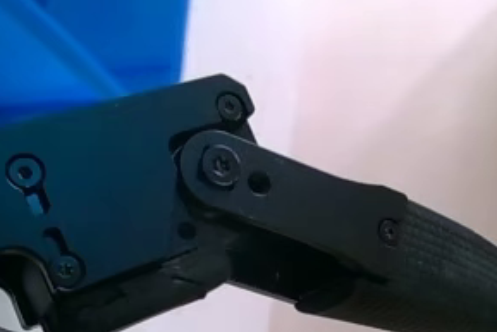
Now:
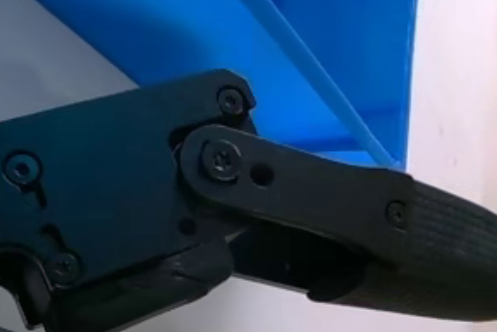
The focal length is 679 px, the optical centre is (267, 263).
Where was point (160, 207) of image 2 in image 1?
on the gripper
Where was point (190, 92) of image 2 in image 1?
on the gripper
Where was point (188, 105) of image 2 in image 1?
on the gripper
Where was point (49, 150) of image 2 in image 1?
on the gripper
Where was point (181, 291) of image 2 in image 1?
on the gripper
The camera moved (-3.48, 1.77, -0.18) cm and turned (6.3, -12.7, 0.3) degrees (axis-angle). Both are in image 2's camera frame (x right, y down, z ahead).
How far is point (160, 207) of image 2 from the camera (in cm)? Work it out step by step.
Same point in image 1: it moves with the camera, so can't triangulate
Estimated depth ≈ 7.8 cm
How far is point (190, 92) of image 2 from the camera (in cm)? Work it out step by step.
Same point in image 1: it moves with the camera, so can't triangulate
Estimated depth ≈ 8.4 cm
